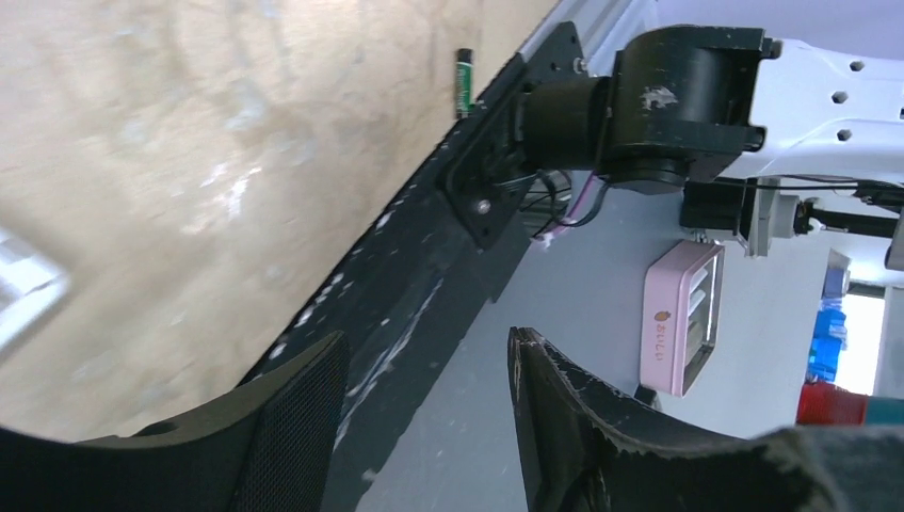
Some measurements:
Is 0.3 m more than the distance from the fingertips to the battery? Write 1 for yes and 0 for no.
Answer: 1
